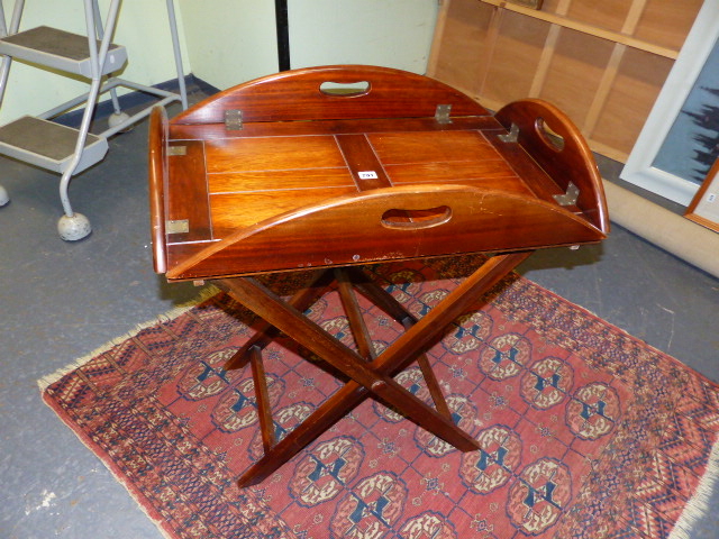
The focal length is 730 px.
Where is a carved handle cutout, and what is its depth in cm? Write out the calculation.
Pixel: (416, 218)
Opposite edges: (381, 221), (451, 215)
Size in the image = sqrt((451 - 381)^2 + (221 - 215)^2) = 70 px
Real size: about 10.7 cm
Depth = focal length * real size / size in the image = 730 * 10.7 / 70 = 111.6 cm
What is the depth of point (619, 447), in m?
1.464
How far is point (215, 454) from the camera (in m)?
1.398
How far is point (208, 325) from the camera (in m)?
1.648
